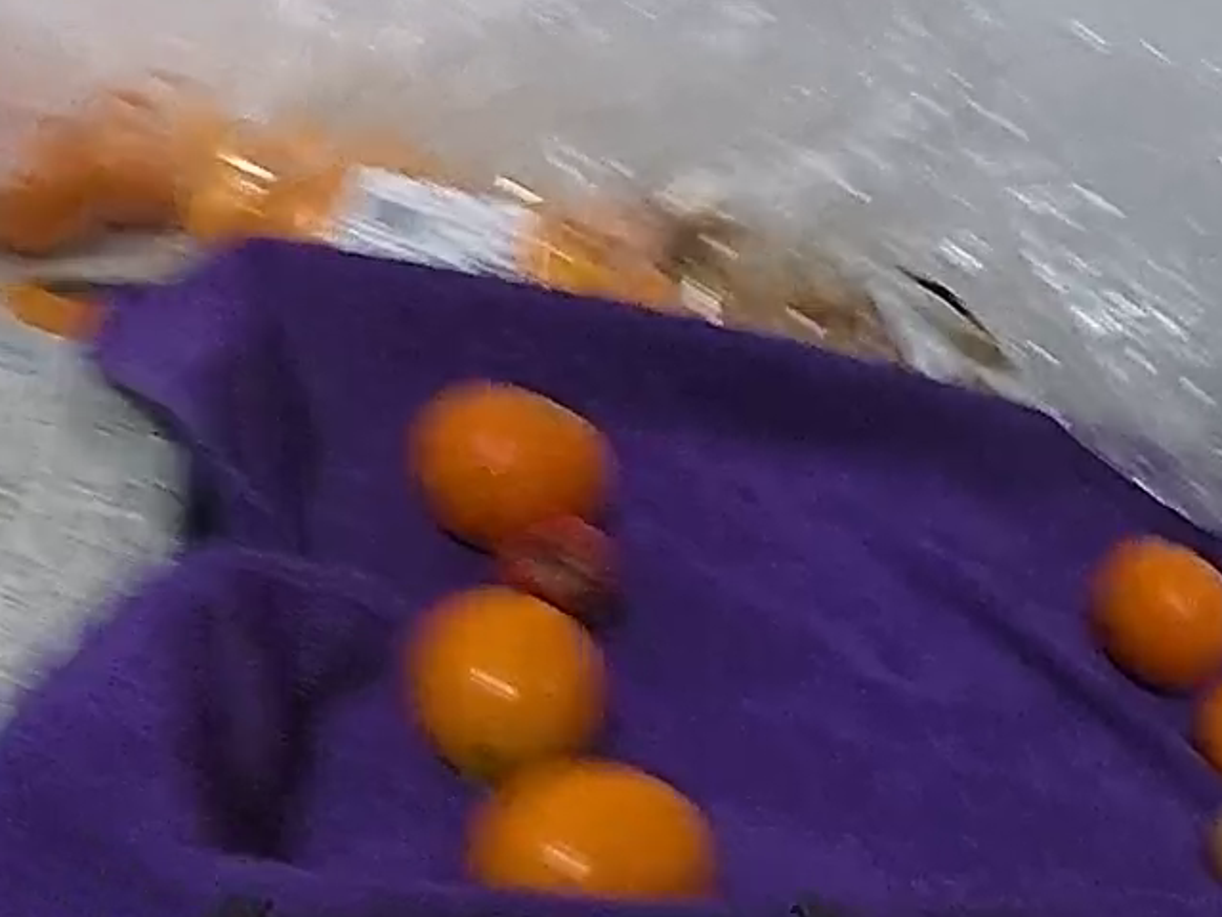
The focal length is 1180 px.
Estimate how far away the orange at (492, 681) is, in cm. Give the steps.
Physical size ≈ 3.3 cm
Edge pixels: (413, 709), (595, 645)
Size in pixels = √((595 - 413)² + (709 - 645)²) = 193 px
Distance = focal length × physical size / size in pixels = 1180 × 3.3 / 193 = 20.2 cm
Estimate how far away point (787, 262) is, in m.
0.390
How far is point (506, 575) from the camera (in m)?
0.244
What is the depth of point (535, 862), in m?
0.166
